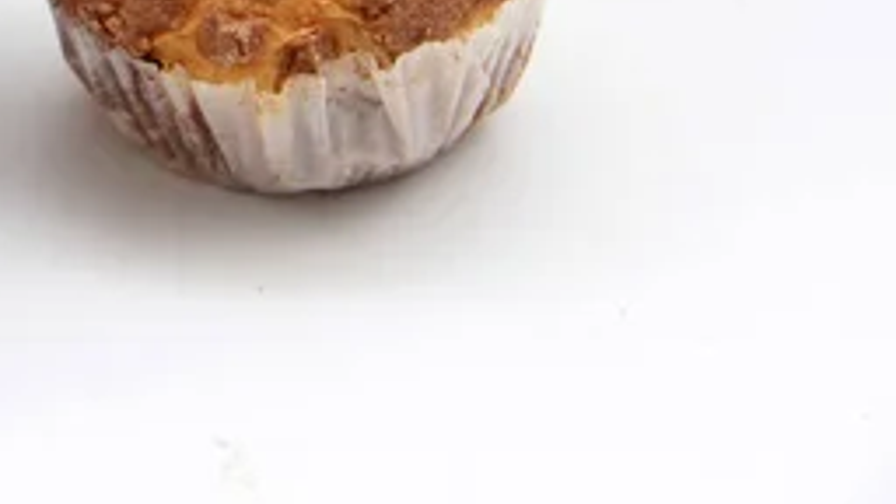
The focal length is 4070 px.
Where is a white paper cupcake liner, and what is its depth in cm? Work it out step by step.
Location: (327, 99)
Edge pixels: (134, 141), (537, 33)
Span in the image = sqrt((537 - 134)^2 + (141 - 33)^2) = 417 px
Real span ≈ 5.5 cm
Distance = focal length * real span / span in the image = 4070 * 5.5 / 417 = 53.7 cm
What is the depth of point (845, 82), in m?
0.574
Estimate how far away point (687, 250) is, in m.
0.543
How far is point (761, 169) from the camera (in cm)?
55.8
